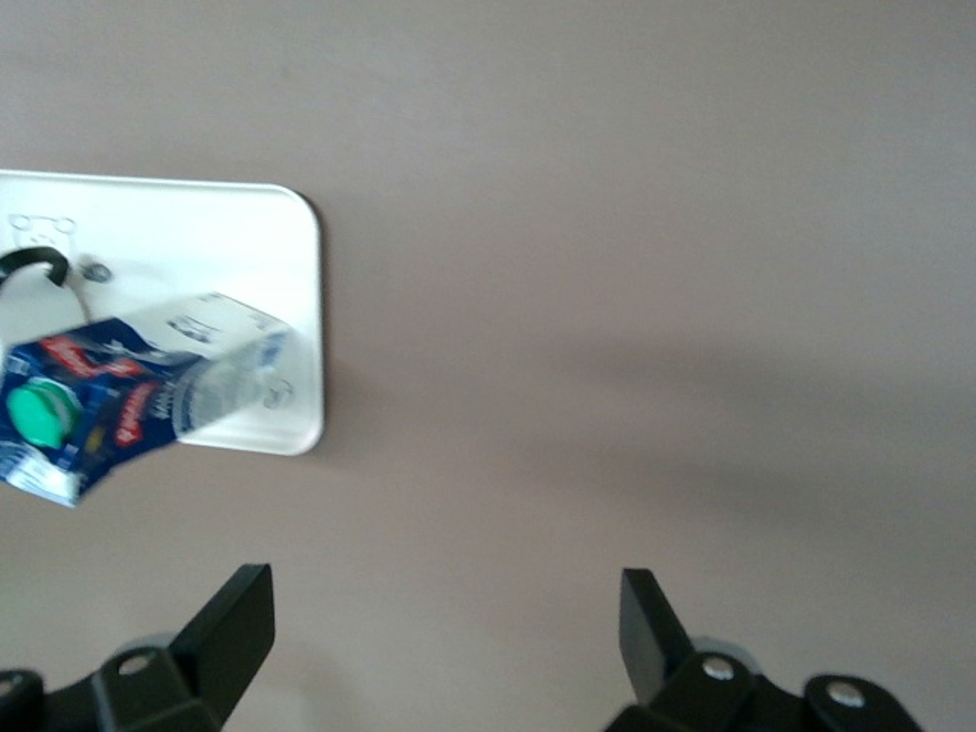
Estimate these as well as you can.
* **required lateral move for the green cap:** left
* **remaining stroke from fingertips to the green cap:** 14 cm
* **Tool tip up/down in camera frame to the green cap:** up
